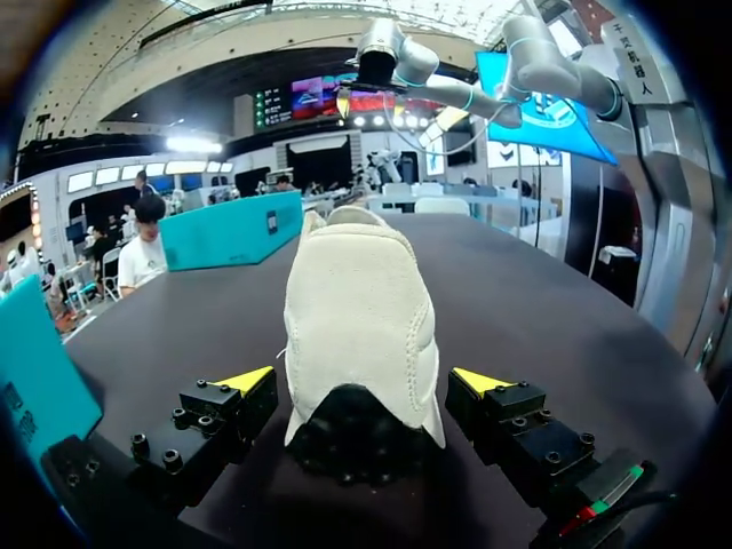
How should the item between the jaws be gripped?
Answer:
Close the jaws gently on both sides so the soft upper isn't crushed or scuffed.
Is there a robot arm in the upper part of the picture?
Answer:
Yes, there is.
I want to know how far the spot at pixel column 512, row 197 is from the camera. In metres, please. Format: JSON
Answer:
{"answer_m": 1.9}
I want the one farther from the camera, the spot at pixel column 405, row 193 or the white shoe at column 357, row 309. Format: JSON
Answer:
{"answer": "spot at pixel column 405, row 193"}
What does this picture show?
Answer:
A fisheye view of a gripper with two yellow-tipped black jaws around an off-white shoe on a dark table, in a large hall with robot arms and people in the background.
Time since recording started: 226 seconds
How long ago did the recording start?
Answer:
226 seconds
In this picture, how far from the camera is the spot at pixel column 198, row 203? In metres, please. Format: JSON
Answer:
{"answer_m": 4.6}
